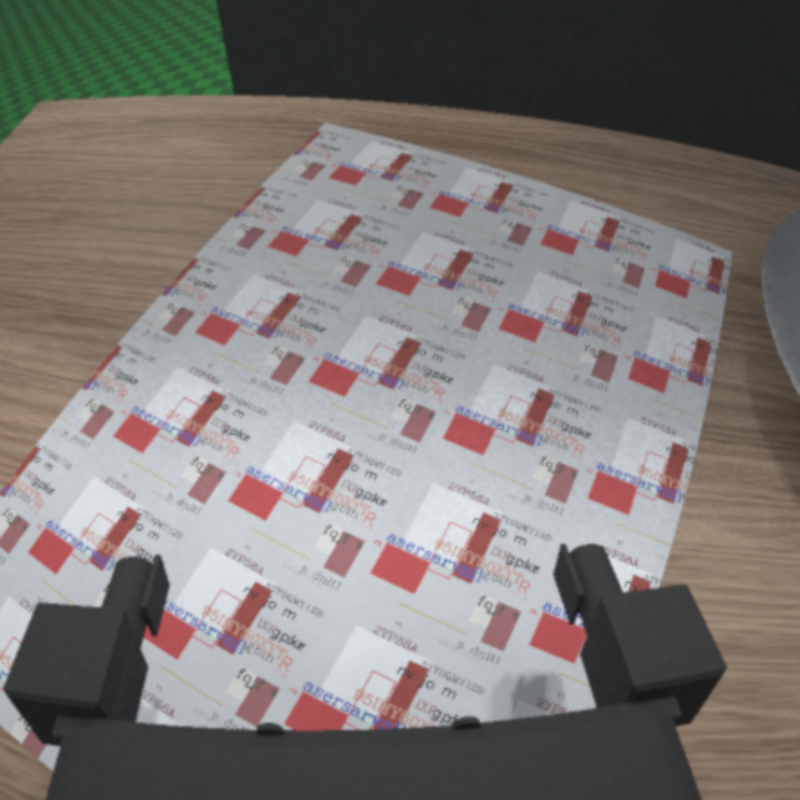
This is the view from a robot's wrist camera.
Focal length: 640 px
The gripper should point straight at the surface at [44, 573]. How far must it move in each in-plane direction, in m? Reply in plain English. Jog 0.103 metres to the left and 0.030 metres down.
Please say if the surface at [454, 336] is on the left or right of the tool. Reply in plain English. right
Report the surface at [454, 336]'s offset above or below the gripper's aim line in the gripper frame. (in m) Reply in plain English. Just 0.015 metres up.
